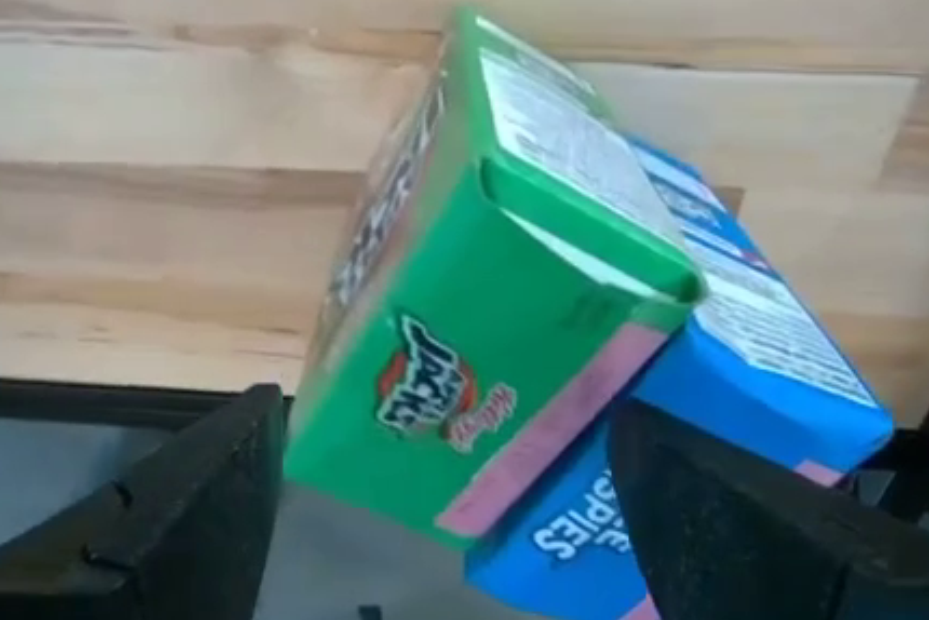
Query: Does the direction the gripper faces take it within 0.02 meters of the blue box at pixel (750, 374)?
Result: no
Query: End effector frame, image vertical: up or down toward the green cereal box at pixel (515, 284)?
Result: up
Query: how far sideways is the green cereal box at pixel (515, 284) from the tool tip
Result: right 0.009 meters
